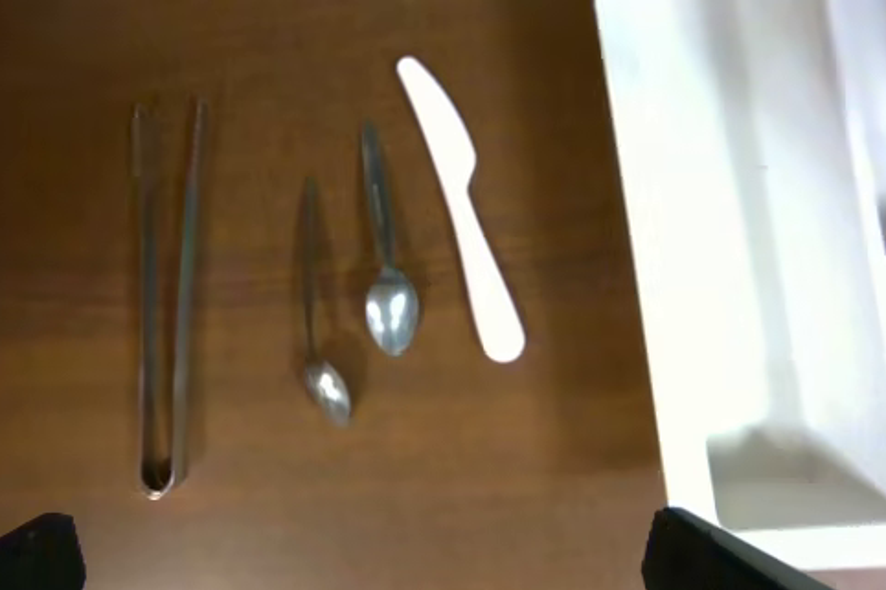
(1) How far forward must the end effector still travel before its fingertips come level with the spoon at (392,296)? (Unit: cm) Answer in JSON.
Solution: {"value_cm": 21.7}
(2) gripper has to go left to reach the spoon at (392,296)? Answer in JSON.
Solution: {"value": false}
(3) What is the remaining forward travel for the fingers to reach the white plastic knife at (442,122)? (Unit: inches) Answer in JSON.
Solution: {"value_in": 10.7}
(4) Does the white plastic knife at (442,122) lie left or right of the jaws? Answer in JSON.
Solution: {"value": "right"}
